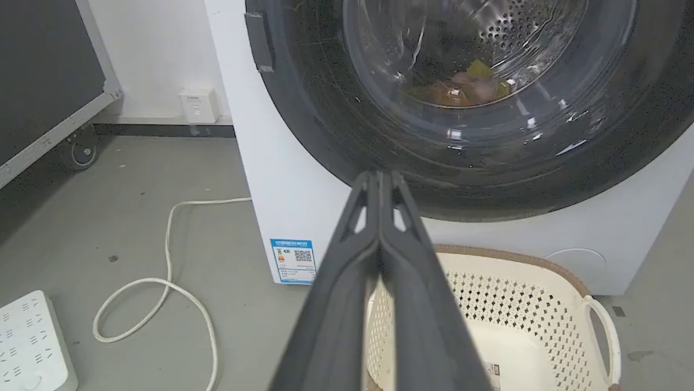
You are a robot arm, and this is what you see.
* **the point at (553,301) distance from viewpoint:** 54.6 cm.
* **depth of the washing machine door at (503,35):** 41.8 cm.
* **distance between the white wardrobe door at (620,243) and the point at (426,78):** White wardrobe door not visible.
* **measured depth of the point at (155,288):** 77.4 cm.
